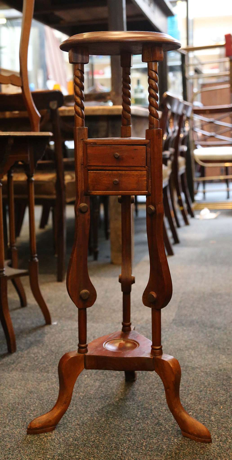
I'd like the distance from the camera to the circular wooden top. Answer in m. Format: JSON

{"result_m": 1.51}

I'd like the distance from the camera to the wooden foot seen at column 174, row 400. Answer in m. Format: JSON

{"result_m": 1.59}

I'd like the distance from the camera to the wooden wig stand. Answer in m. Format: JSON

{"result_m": 1.55}

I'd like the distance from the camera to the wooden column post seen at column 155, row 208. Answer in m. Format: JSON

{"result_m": 1.56}

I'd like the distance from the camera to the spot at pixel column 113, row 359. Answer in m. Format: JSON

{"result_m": 1.63}

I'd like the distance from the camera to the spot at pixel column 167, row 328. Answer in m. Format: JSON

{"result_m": 2.22}

